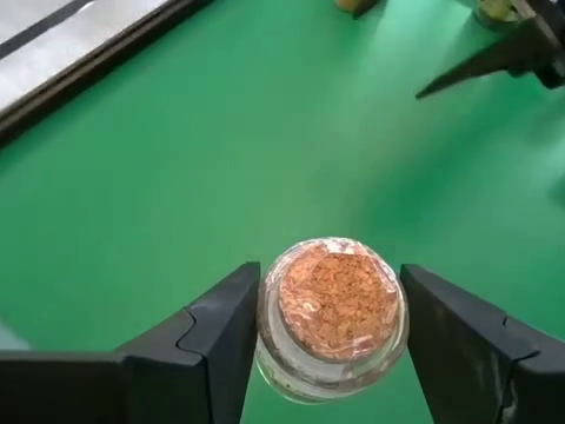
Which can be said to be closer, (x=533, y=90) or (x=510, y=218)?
(x=510, y=218)

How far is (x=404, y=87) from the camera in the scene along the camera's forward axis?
16.62 inches

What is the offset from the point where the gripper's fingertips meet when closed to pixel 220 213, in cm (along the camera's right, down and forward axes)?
(-6.5, -1.9, 22.7)

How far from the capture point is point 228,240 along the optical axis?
32.6 cm

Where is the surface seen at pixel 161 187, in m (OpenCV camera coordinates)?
(-0.108, -0.022, 0.343)

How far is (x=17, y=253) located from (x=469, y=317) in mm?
342

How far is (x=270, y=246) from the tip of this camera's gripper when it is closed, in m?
0.218

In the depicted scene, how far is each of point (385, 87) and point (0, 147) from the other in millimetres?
385

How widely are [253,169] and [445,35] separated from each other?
1.011 feet

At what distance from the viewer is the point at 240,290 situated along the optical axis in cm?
8.5

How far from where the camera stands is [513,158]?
1.283 ft

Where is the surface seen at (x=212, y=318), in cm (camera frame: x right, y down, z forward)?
(-1.3, 2.0, 7.1)

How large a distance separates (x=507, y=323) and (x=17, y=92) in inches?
17.48

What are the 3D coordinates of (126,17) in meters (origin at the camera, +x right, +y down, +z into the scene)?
(-0.176, -0.220, 0.432)

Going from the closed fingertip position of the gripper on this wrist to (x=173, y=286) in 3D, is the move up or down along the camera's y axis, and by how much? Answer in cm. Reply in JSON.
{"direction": "down", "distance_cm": 4.0}

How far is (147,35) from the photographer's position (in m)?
0.414

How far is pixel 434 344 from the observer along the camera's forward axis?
0.078 metres

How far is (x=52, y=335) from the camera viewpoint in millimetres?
282

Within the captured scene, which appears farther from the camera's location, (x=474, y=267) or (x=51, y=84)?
(x=51, y=84)

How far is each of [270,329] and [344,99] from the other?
36.0cm

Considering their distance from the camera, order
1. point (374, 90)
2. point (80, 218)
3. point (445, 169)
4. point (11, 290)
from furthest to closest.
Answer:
point (374, 90), point (445, 169), point (80, 218), point (11, 290)

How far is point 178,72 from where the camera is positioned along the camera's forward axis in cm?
40.5

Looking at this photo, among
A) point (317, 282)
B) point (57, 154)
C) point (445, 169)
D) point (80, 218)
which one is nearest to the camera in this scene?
point (317, 282)

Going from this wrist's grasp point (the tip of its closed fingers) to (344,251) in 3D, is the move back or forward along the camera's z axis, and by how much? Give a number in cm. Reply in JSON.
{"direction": "back", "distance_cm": 2.0}

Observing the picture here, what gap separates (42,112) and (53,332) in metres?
0.210

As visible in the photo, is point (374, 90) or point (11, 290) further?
point (374, 90)

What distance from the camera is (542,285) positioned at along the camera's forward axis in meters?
0.331
